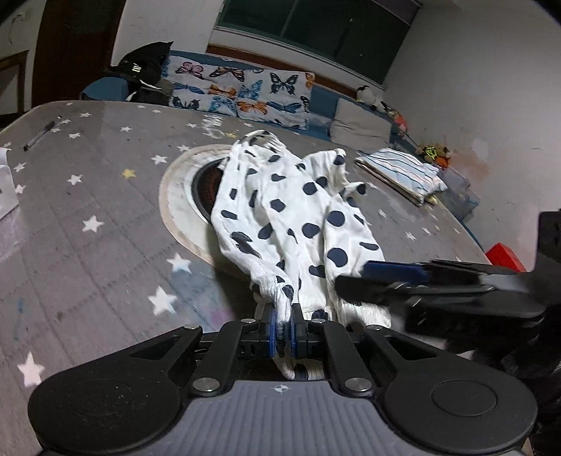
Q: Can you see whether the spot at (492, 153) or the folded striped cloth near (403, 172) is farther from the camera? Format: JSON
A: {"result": "spot at (492, 153)"}
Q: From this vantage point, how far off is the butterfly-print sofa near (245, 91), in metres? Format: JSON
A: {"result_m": 1.63}
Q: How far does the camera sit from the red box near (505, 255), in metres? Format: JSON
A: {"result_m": 1.12}
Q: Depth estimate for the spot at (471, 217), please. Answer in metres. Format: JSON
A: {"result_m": 1.65}
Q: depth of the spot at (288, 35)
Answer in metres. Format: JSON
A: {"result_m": 2.05}
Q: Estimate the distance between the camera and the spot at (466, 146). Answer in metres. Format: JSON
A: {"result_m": 1.66}
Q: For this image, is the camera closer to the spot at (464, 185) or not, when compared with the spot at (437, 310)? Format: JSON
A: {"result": false}
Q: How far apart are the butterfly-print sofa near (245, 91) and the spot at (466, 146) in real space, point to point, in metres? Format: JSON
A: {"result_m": 1.82}
